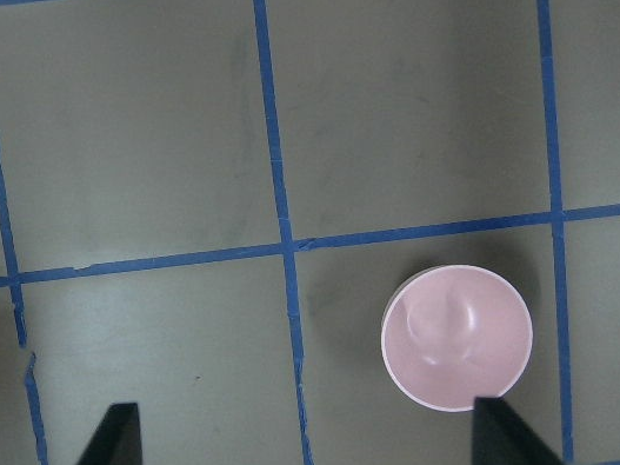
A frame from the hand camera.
Given the gripper's current pointing direction, how far ahead of the fingertips is the small deep pink bowl at (457, 323)? Reply in plain English.
Counting only the direction the gripper points, the small deep pink bowl at (457, 323) is ahead of the jaw tips by 31.3 cm.
Estimate the left/right move needed to align the gripper with the small deep pink bowl at (457, 323). Reply in plain English.
Laterally, the small deep pink bowl at (457, 323) lies away from the gripper tips by 15.5 cm to the right.
